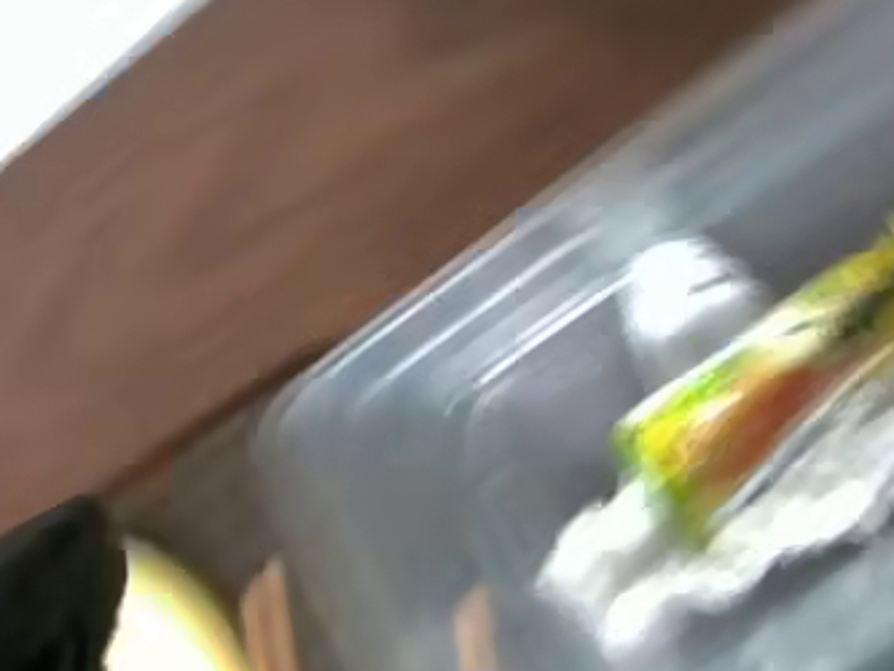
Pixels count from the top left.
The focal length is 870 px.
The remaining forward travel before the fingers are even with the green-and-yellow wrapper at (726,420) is 0.160 meters.
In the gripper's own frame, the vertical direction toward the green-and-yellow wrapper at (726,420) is down.
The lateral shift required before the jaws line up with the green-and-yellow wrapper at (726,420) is 0.069 meters to the right.
